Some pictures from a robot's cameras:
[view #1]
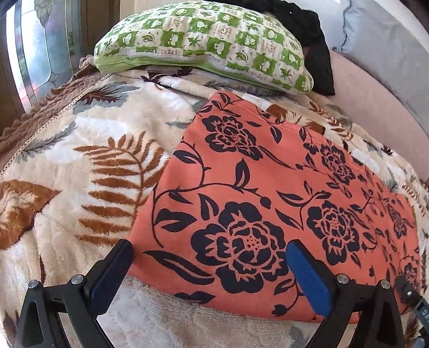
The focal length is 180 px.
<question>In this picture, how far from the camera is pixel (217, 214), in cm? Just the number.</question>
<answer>13.7</answer>
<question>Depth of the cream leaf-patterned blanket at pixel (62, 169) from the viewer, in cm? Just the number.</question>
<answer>16.5</answer>
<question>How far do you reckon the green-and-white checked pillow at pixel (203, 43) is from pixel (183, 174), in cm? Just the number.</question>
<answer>28.7</answer>
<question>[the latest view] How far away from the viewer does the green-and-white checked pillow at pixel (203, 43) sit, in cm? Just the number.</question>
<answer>28.3</answer>
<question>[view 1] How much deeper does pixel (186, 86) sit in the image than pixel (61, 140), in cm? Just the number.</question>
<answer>10.3</answer>
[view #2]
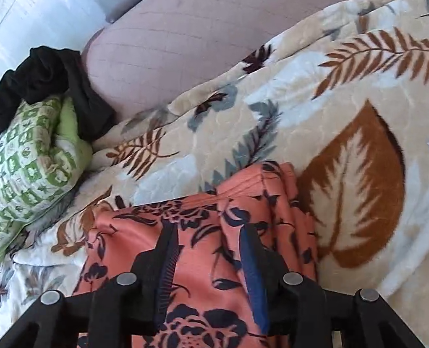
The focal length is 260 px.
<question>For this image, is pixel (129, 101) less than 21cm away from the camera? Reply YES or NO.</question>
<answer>NO.</answer>
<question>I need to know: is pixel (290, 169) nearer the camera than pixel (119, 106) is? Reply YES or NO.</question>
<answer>YES.</answer>
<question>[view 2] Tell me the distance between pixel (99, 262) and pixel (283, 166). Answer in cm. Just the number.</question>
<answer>19.0</answer>
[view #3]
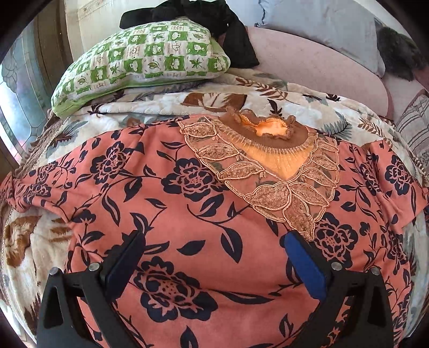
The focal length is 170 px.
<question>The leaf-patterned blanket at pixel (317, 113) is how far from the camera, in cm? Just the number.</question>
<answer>30.4</answer>
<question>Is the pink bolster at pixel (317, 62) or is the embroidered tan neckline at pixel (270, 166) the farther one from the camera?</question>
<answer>pink bolster</answer>
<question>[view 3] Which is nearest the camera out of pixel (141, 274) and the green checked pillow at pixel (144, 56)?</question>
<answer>pixel (141, 274)</answer>
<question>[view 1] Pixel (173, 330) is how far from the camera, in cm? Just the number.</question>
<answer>9.1</answer>
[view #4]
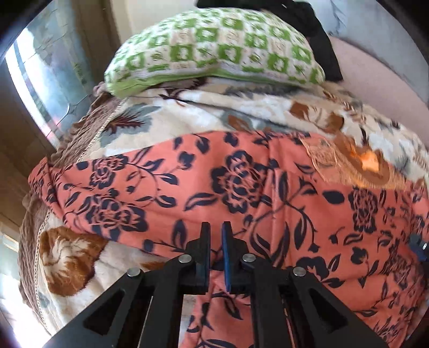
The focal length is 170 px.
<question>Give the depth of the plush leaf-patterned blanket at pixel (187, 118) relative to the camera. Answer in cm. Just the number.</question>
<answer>26.0</answer>
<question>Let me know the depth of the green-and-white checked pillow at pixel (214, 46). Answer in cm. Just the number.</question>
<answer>22.7</answer>
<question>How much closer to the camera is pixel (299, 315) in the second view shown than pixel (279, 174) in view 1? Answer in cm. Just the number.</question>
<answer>11.7</answer>
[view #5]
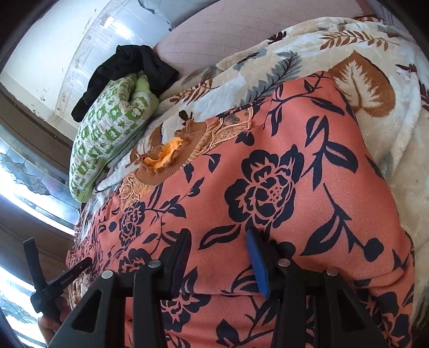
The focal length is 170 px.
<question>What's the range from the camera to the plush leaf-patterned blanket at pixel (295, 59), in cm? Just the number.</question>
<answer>18.1</answer>
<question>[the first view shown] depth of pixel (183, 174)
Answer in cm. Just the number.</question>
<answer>15.3</answer>
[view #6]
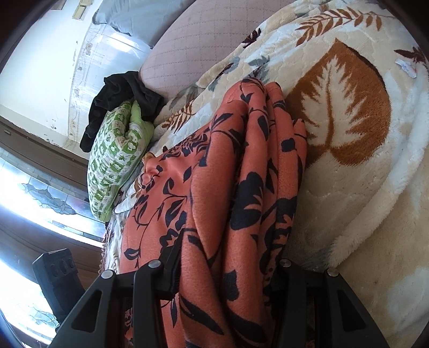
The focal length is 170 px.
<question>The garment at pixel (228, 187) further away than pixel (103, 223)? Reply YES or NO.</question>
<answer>NO.</answer>
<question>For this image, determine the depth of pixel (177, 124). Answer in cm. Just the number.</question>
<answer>35.3</answer>
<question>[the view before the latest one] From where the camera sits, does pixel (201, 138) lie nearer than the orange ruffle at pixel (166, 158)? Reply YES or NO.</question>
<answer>YES.</answer>
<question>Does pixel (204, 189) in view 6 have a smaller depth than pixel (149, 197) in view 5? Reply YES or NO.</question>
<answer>YES.</answer>
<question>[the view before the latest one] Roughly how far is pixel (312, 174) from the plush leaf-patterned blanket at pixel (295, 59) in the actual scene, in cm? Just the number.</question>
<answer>22.9</answer>
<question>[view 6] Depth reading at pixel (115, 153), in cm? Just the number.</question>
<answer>38.8</answer>
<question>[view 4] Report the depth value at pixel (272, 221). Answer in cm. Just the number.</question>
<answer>14.1</answer>
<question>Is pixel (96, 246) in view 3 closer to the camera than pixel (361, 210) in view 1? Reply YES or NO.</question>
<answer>YES.</answer>
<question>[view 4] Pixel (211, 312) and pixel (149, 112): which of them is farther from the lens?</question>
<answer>pixel (149, 112)</answer>
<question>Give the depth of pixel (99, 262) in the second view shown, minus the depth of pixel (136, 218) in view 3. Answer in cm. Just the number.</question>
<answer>6.6</answer>
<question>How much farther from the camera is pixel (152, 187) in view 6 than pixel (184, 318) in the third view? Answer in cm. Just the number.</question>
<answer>10.5</answer>
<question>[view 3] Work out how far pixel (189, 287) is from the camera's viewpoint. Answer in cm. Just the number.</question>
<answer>11.4</answer>
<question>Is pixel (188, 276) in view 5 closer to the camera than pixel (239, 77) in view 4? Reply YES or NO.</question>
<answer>YES.</answer>
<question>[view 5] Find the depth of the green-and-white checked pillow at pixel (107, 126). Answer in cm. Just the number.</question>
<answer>34.4</answer>
